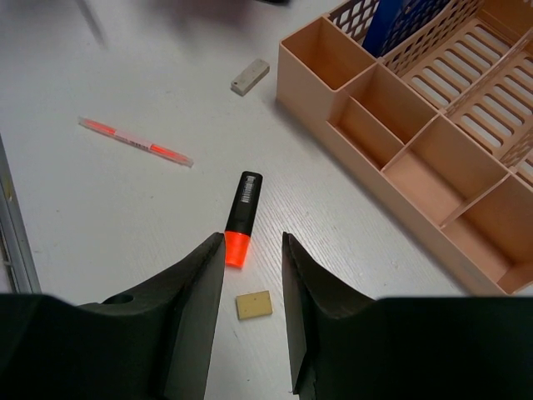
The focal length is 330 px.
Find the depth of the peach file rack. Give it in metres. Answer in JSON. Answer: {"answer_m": 0.318}
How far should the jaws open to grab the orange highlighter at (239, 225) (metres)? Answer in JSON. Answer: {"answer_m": 0.026}
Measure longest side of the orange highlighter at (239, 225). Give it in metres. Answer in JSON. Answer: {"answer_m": 0.104}
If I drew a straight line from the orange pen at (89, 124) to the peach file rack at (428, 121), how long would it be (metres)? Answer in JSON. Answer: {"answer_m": 0.379}
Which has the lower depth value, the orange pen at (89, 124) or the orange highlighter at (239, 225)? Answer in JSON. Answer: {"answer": "orange highlighter"}
